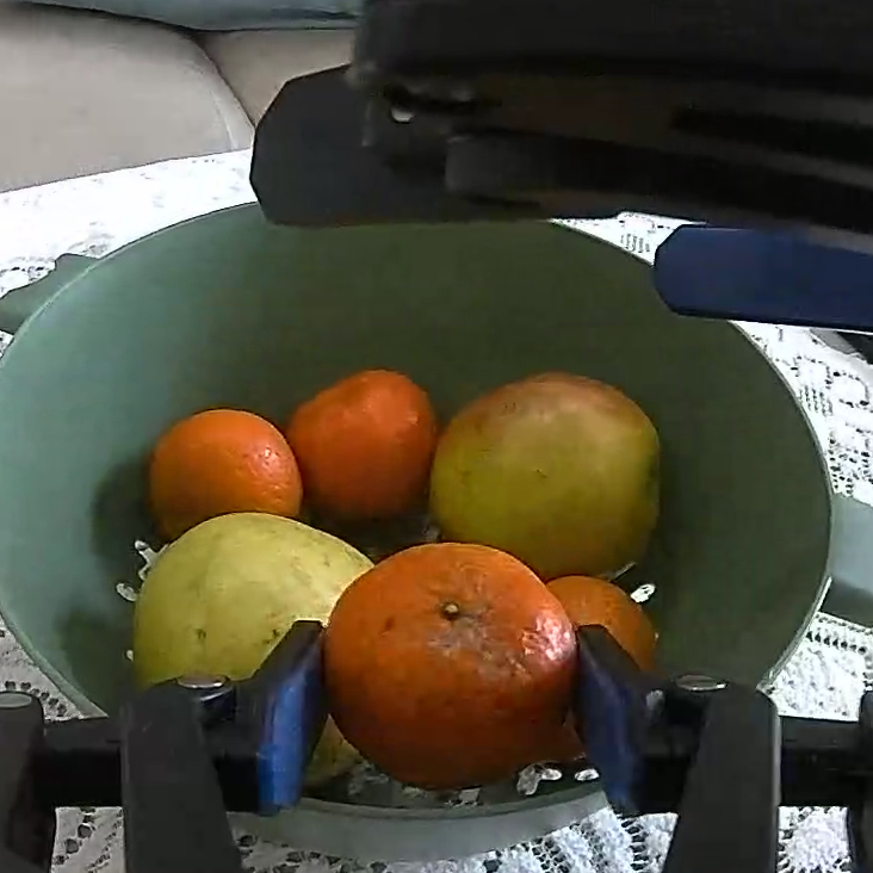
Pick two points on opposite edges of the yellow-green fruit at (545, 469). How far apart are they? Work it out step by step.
Physical size ~ 6.2 cm
Edge pixels: (445, 429), (658, 514)
Size in the image = sqrt((658 - 445)**2 + (514 - 429)**2) = 229 px
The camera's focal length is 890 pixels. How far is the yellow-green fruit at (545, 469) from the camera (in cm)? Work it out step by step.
Depth = focal length * physical size / size in the image = 890 * 6.2 / 229 = 24.1 cm
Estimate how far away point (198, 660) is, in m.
0.170
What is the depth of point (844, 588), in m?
0.168
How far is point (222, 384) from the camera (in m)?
0.261
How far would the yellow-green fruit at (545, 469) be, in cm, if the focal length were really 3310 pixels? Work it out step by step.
Depth = focal length * physical size / size in the image = 3310 * 6.2 / 229 = 89.6 cm
